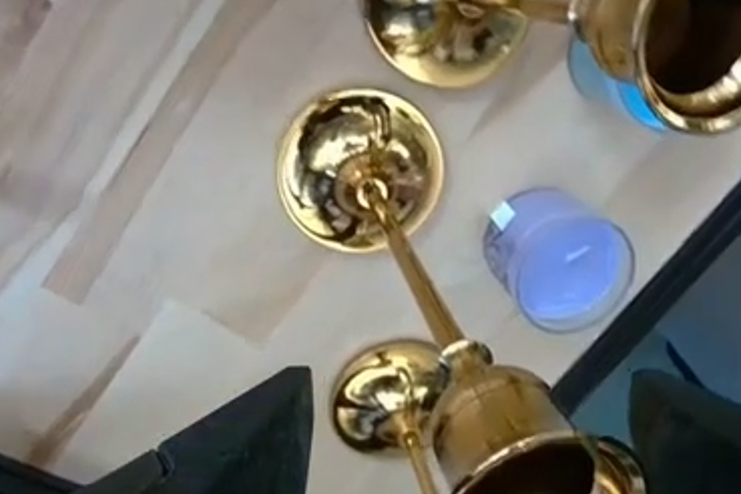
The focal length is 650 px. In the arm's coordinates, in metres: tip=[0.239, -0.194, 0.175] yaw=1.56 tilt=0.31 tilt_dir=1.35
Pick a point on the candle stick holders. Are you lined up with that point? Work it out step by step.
Candle stick holders: at (364, 175)
Where the gripper would land: (470, 401)
Error right in the picture ~ 0.020 m, after correcting for the viewing angle (in raw pixels, the point is left of the landing spot)
Error up in the picture ~ -0.001 m
Picture right, in the arm's axes = (cos(yaw), sin(yaw)) = (cos(1.56), sin(1.56)) = (0.011, 1.000)
Picture up, in the arm's axes = (-sin(yaw), cos(yaw)) = (-1.000, 0.011)
Move = error right * picture right + error up * picture up = 0.020 * (0.011, 1.000) + (-0.001) * (-1.000, 0.011) = (0.001, 0.020) m
Target = tip + move = (0.239, -0.194) + (0.001, 0.020) = (0.240, -0.174) m
Length of the move = sqrt(0.001**2 + 0.020**2) = 0.02002 m
Lined up (within 0.02 m)? 0.02002 >= 0.02, so no
